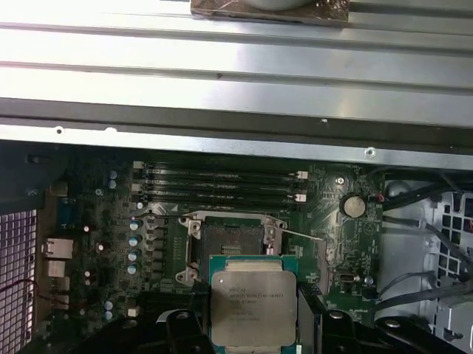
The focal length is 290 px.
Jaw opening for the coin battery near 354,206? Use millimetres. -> 25 mm.
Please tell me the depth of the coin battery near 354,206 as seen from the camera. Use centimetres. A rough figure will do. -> 28 cm.
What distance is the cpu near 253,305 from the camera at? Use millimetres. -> 149 mm.
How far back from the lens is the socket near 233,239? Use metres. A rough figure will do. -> 0.28 m.
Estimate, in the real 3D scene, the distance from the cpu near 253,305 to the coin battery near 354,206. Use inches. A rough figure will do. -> 7 in.
